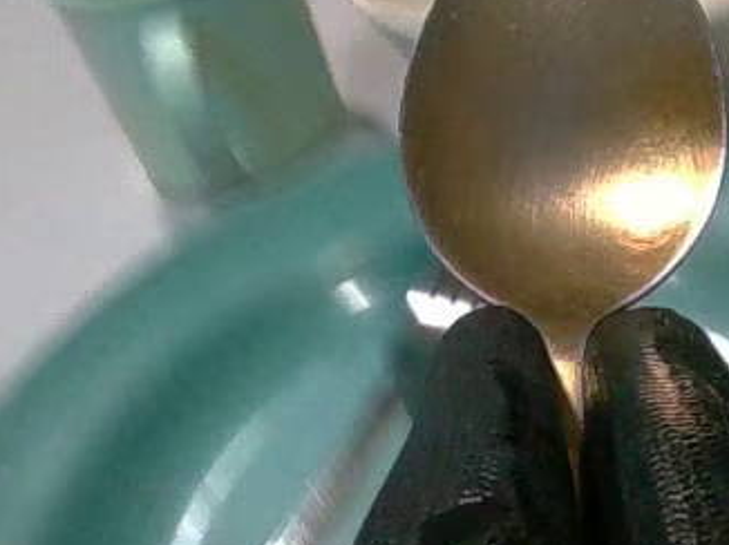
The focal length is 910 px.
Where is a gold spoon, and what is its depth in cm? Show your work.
Location: (566, 110)
Endpoints: (422, 25), (701, 226)
Size in pixels = √((701 - 422)² + (226 - 25)²) = 344 px
Physical size ≈ 4.5 cm
Distance = focal length · physical size / size in pixels = 910 · 4.5 / 344 = 11.9 cm
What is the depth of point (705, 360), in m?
0.090
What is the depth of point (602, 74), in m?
0.118
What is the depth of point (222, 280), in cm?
22.3
